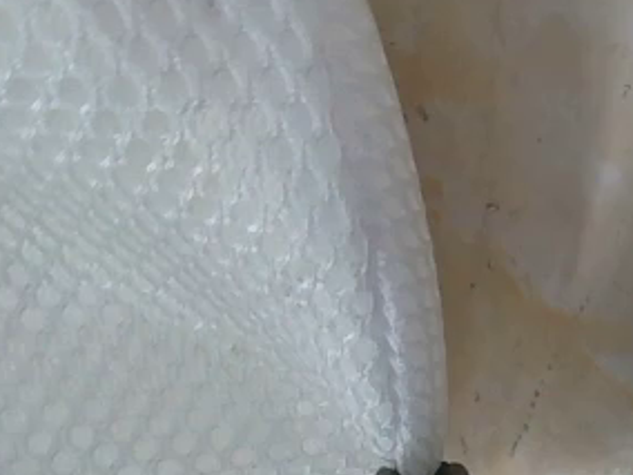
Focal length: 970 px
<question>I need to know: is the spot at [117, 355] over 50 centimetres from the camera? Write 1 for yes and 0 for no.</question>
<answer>0</answer>
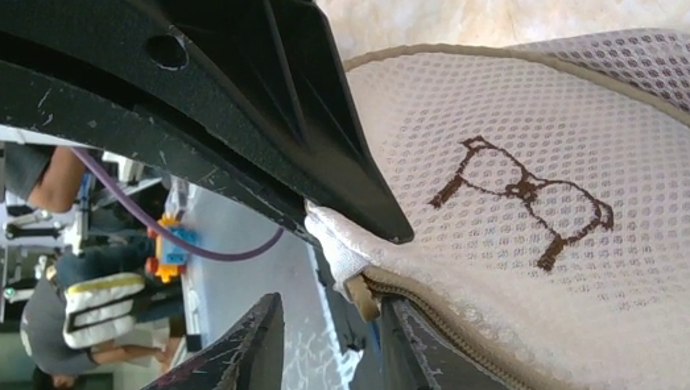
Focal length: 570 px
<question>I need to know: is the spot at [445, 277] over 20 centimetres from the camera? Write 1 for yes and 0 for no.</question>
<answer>0</answer>
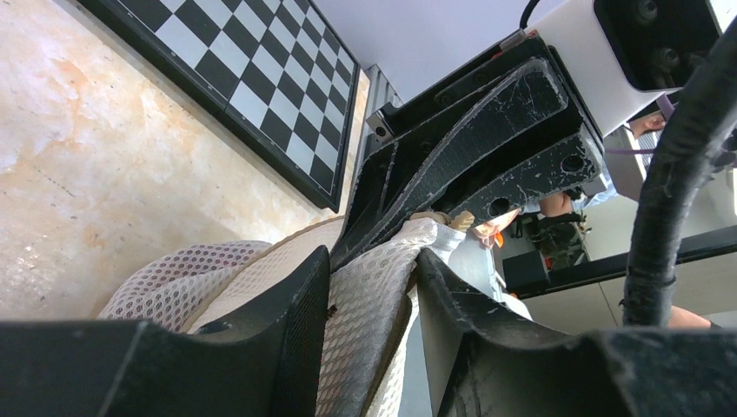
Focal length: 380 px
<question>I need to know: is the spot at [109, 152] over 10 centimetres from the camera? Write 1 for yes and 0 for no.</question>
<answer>1</answer>
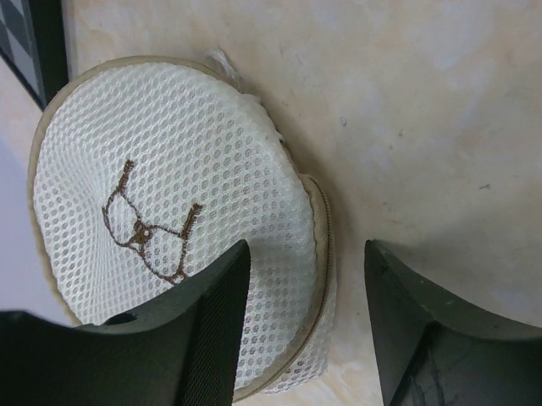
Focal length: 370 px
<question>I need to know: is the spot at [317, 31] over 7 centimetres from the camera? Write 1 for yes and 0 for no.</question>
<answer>1</answer>
